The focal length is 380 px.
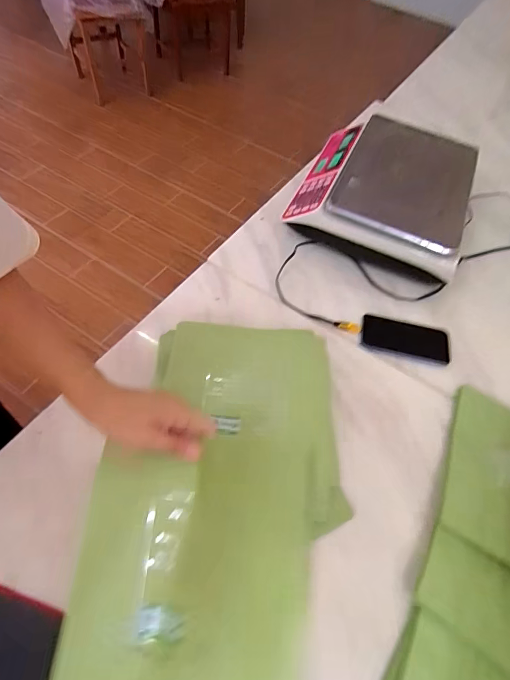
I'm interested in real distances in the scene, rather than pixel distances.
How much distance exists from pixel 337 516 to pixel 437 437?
0.621ft

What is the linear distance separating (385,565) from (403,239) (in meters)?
0.474

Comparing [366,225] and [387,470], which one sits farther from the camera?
[366,225]

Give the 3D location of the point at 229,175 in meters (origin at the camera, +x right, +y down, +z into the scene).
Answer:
(-0.131, -0.832, 1.925)

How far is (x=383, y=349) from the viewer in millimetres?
616

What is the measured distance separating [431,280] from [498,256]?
192mm

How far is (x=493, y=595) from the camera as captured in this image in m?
0.429

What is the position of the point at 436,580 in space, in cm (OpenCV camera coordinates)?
(20.4, 27.0, 42.8)

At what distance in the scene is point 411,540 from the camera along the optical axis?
1.493ft

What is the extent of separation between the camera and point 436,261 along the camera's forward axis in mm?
642

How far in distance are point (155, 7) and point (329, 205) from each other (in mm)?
1922

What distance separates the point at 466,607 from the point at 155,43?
8.798 feet

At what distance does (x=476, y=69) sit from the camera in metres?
1.039

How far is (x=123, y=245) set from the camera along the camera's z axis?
164.1 cm

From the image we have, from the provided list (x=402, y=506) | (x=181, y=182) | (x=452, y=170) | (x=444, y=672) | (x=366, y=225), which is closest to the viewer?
(x=444, y=672)

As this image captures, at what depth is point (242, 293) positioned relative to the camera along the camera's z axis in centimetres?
66.5

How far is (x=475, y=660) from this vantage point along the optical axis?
1.296 feet

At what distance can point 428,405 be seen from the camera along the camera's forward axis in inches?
22.29

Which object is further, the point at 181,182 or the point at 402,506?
the point at 181,182

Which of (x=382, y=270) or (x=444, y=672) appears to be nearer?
(x=444, y=672)

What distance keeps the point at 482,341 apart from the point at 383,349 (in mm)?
174

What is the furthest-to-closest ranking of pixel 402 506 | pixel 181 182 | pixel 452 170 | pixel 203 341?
1. pixel 181 182
2. pixel 452 170
3. pixel 203 341
4. pixel 402 506

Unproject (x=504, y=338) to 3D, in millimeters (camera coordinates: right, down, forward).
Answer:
(425, -2, 649)
